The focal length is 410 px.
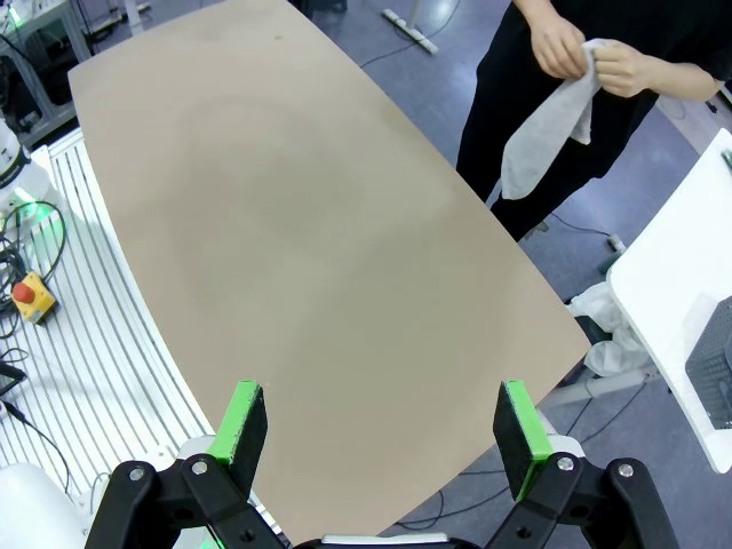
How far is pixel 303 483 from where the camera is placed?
21.10 inches

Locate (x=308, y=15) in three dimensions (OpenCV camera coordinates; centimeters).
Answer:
(-37.7, -167.6, 218.2)

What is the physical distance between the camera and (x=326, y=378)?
1.952 feet

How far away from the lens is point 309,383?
58.9 centimetres

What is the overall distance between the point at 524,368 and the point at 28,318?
937 mm

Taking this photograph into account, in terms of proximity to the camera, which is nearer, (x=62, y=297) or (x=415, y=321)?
(x=415, y=321)

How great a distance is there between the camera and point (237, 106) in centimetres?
75.1

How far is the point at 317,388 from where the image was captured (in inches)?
23.16

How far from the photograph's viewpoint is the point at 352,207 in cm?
70.3

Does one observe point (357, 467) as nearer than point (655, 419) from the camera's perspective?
Yes

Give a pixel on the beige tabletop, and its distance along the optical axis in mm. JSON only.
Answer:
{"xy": [299, 253], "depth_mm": 658}

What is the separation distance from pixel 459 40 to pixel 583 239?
4.949 feet

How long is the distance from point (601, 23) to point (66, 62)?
2.199m

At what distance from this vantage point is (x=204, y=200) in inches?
26.29

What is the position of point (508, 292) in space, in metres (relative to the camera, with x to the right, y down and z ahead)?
(0.242, 0.013, 0.691)

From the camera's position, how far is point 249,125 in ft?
2.419

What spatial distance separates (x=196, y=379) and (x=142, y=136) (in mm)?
493
